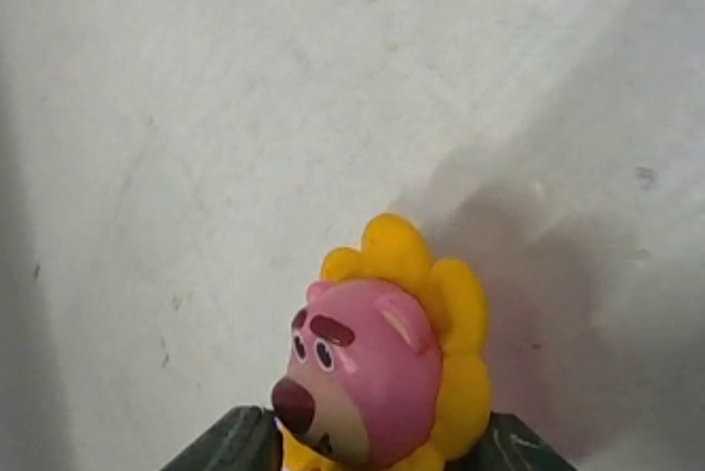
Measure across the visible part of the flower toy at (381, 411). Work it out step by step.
Real size ≈ 3.6 cm
Endpoints: (272, 408), (488, 414)
Size in pixels = √((488 - 272)² + (414 - 408)²) = 216 px
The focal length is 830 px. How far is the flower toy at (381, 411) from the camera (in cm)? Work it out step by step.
Depth = focal length · real size / size in pixels = 830 · 3.6 / 216 = 13.8 cm
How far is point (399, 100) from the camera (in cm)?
17.1
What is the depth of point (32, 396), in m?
0.419
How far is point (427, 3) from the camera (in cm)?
15.9
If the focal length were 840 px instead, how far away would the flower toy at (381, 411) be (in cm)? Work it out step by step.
Depth = focal length · real size / size in pixels = 840 · 3.6 / 216 = 14.0 cm
